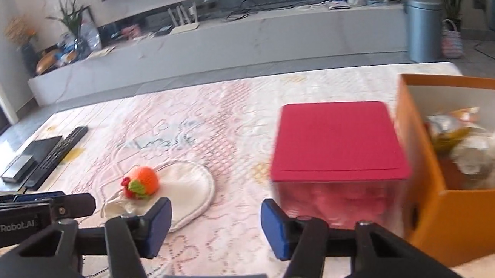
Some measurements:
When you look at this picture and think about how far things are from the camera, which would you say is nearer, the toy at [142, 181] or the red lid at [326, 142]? Looks like the red lid.
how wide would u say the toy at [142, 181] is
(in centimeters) Just about 5.2 centimeters.
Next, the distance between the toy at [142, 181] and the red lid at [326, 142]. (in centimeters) About 25.3 centimeters.
